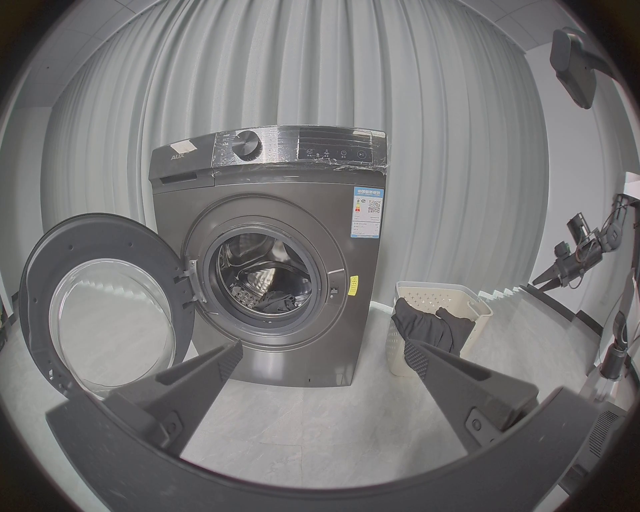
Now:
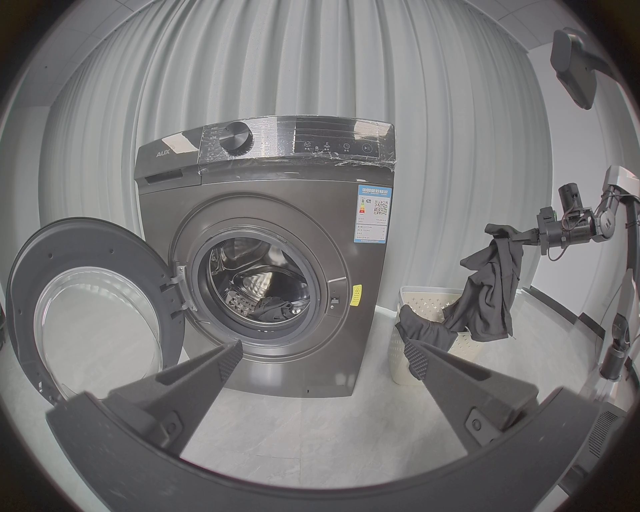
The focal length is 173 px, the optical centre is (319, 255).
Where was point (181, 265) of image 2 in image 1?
[193, 259]
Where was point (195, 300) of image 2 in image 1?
[205, 292]
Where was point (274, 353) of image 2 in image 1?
[277, 342]
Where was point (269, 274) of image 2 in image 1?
[272, 270]
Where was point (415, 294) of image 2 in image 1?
[411, 289]
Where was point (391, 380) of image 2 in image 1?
[388, 372]
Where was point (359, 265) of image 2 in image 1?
[355, 258]
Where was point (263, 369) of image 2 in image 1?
[266, 358]
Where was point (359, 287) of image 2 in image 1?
[356, 278]
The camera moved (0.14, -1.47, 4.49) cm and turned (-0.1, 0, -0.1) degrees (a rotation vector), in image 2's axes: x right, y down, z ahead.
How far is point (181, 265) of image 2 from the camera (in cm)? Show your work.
Match in image 1: (193, 259)
Lens distortion: too large to triangulate
Depth ≈ 36.6 cm
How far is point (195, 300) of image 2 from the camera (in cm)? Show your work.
Match in image 1: (205, 292)
Lens distortion: too large to triangulate
Depth ≈ 39.9 cm
